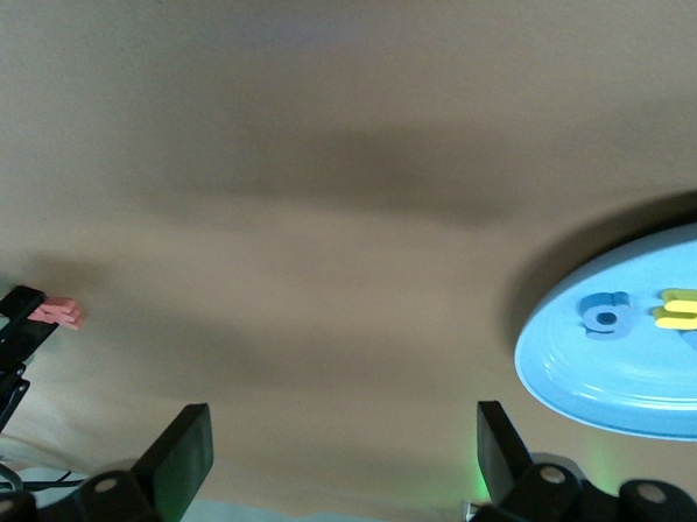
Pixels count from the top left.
To reach the horizontal middle of the picture, the yellow letter at (690, 309) must slide left.
The gripper backs away from the blue plate at (633, 346) by moving to the left.
Gripper direction (vertical, image) to get closer to the yellow letter at (690, 309): up.
